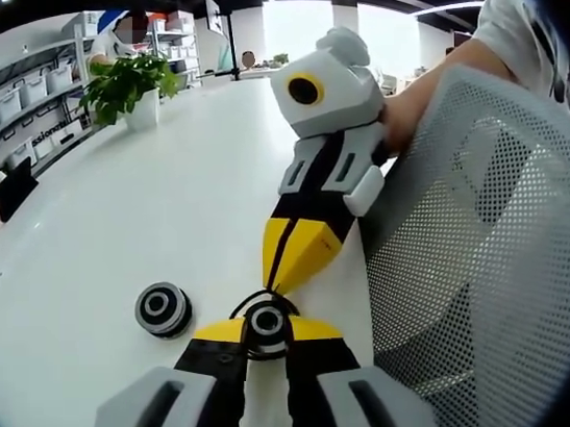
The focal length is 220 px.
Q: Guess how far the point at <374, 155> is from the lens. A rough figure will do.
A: ~135 millimetres
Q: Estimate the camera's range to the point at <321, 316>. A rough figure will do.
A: ~143 millimetres
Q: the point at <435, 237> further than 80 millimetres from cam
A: yes
